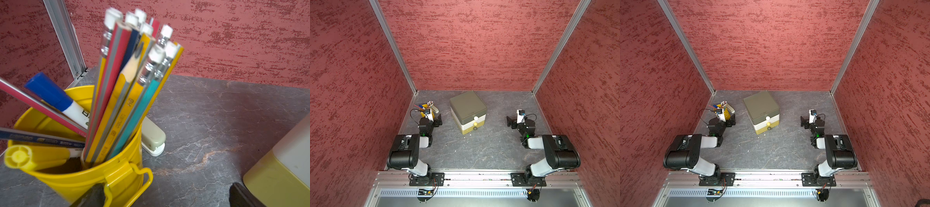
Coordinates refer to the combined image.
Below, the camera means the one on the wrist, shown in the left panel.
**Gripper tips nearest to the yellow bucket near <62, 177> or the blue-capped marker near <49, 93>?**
yellow bucket

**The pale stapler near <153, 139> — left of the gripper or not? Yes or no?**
yes

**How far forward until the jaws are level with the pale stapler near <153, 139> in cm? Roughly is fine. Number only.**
10

